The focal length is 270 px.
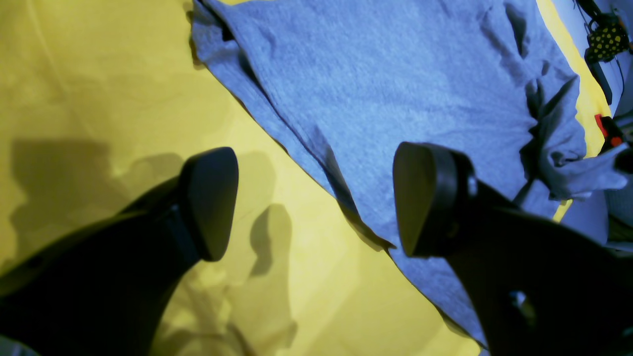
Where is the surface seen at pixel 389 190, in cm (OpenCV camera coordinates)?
(5.6, 0.8, 22.2)

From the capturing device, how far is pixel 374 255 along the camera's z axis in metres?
0.22

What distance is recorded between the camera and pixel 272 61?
0.19 meters

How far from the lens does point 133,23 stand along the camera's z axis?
0.551 ft

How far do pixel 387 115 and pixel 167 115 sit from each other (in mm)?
170

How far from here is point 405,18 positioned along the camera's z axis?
0.27m

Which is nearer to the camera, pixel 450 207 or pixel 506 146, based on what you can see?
pixel 450 207

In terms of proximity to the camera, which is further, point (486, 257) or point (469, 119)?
point (469, 119)

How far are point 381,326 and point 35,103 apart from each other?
0.27 m

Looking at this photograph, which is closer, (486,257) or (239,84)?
(486,257)

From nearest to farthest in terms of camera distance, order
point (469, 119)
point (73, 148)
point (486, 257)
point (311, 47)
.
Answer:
point (486, 257) < point (73, 148) < point (311, 47) < point (469, 119)

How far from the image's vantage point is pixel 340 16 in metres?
0.23

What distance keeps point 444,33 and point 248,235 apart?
0.29 m

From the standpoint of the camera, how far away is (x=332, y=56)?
21.5 centimetres

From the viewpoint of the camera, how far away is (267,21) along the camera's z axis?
0.19 m

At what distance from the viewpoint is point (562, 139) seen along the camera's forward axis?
13.52 inches

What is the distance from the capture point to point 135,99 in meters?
0.16

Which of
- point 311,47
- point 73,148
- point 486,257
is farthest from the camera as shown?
point 311,47

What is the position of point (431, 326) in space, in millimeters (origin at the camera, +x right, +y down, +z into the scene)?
(101, 133, 244)

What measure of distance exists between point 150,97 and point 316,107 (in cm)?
10.9

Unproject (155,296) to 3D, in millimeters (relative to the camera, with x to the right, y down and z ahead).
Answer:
(-44, 30, 70)

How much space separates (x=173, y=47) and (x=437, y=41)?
0.25 metres

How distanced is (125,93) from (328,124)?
5.18 inches
